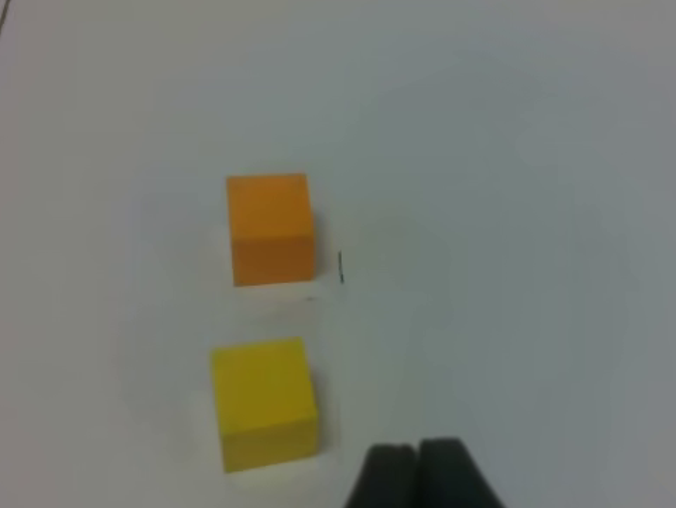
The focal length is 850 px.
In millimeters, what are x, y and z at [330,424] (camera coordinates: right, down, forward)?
(-3, 80, 402)

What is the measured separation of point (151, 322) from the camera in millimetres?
431

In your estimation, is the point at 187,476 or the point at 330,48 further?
the point at 330,48

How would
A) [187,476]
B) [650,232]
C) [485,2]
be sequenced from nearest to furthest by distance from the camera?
[187,476] → [650,232] → [485,2]

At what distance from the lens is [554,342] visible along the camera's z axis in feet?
1.446

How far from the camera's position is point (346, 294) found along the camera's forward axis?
0.450m

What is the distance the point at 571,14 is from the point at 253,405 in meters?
0.413

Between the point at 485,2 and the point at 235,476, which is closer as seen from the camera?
the point at 235,476

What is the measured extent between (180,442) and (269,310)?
0.272ft

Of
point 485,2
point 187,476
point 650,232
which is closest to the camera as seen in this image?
point 187,476

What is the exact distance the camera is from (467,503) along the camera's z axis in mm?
96

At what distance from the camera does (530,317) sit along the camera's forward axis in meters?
0.450

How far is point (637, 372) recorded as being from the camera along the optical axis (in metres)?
0.433

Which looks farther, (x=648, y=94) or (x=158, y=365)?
(x=648, y=94)

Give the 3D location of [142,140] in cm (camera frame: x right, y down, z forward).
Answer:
(-11.4, -6.6, 51.1)

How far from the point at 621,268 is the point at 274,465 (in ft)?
0.743

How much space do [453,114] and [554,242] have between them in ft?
0.379

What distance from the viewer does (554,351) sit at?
1.435ft

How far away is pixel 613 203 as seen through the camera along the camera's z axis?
20.02 inches

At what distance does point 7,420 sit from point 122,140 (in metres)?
0.184

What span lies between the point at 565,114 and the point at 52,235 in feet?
1.061

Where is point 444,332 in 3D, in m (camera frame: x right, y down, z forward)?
(0.055, 0.041, 0.439)

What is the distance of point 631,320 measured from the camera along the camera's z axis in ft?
1.489
